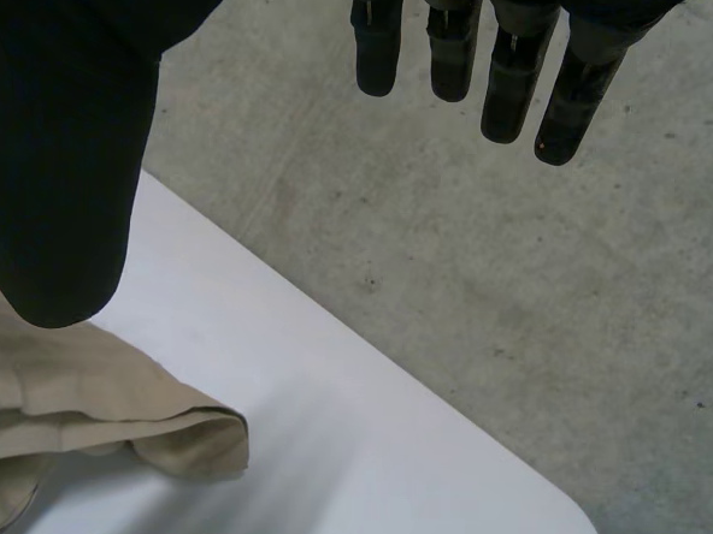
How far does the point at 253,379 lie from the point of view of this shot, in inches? 18.7 inches
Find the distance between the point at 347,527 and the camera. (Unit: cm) 38.5 centimeters
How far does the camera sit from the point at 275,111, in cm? 68.9 centimeters
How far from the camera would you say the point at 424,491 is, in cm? 48.4 centimeters
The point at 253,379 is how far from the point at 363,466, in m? 0.138 meters
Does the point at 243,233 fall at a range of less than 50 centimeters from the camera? No
